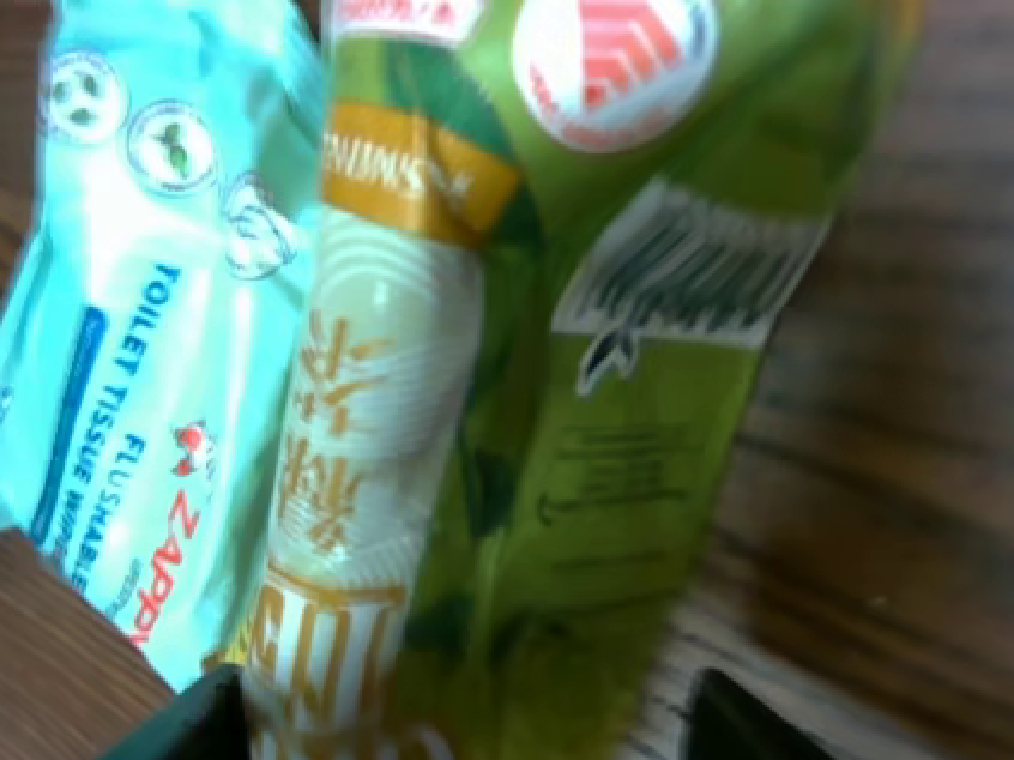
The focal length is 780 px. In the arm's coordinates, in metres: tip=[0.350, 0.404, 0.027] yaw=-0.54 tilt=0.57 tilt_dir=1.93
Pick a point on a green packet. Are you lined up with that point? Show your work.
Green packet: at (588, 154)
Where the gripper would land: (466, 713)
Error right in the image ≈ 0.022 m
Error up in the image ≈ 0.059 m
Image right, in the arm's axes = (cos(yaw), sin(yaw)) = (cos(-0.54), sin(-0.54)) = (0.858, -0.514)
Image up, in the arm's axes = (-sin(yaw), cos(yaw)) = (0.514, 0.858)
Move = error right × image right + error up × image up = 0.022 × (0.858, -0.514) + 0.059 × (0.514, 0.858) = (0.049, 0.039) m
Goal = tip + move = (0.350, 0.404) + (0.049, 0.039) = (0.399, 0.443) m
Distance to move = √(0.049² + 0.039²) = 0.063 m
Lined up (within 0.02 m)? 0.063 ≥ 0.02, so no
